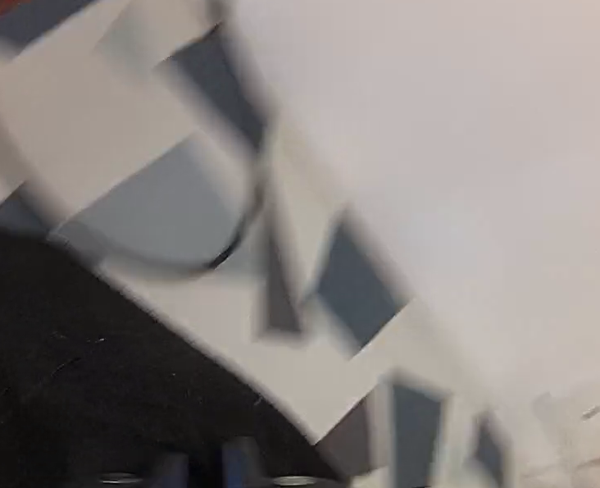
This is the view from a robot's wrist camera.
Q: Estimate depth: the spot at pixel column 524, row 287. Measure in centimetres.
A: 53.6
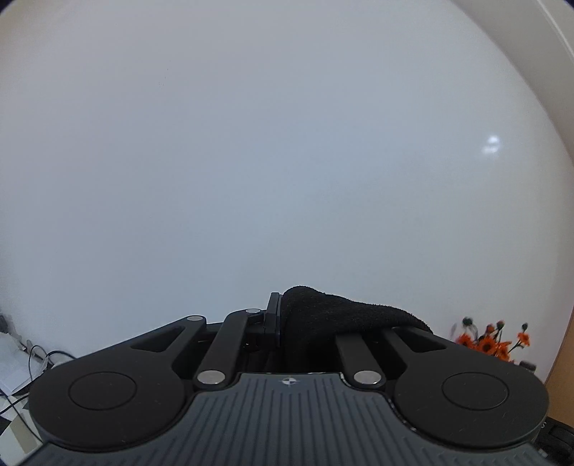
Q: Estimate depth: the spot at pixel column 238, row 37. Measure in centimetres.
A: 47.1
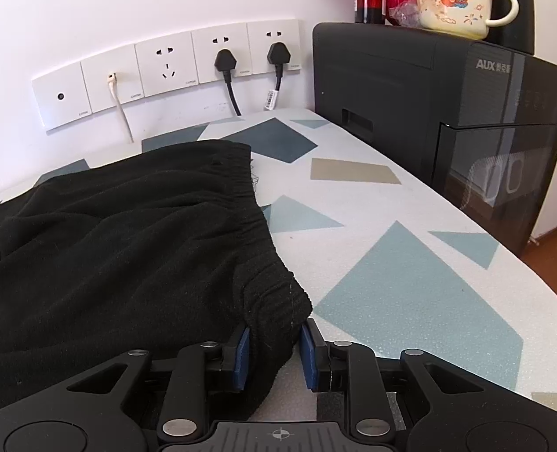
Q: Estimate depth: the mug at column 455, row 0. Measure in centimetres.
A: 24.3
